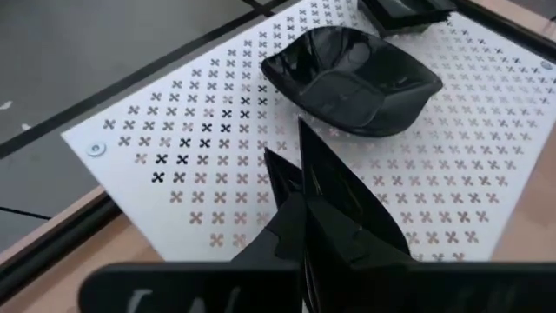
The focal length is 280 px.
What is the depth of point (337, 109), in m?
0.154
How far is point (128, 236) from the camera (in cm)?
26.6
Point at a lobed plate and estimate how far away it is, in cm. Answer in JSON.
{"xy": [353, 78], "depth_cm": 16.5}
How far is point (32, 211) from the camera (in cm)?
107.1
